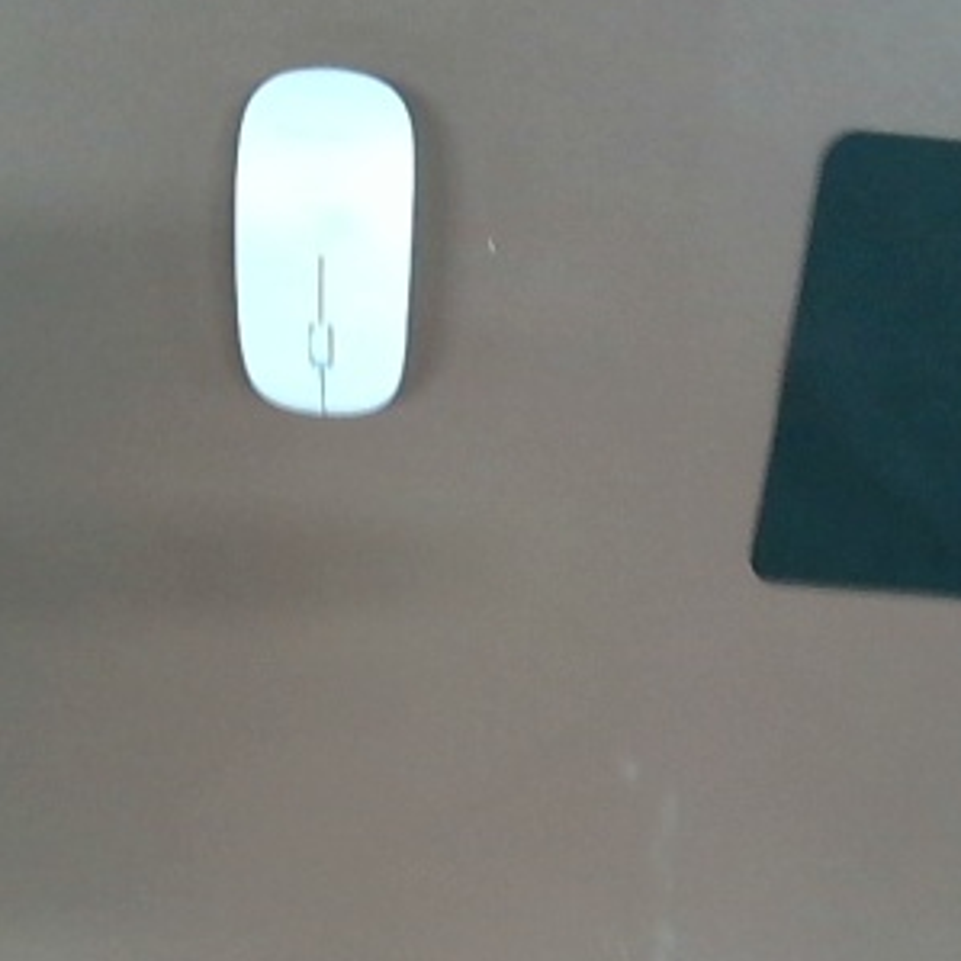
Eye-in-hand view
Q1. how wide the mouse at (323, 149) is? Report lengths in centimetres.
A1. 5.8 cm

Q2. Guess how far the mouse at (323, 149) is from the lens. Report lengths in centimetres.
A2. 40.4 cm

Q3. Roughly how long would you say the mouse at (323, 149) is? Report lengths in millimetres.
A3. 114 mm

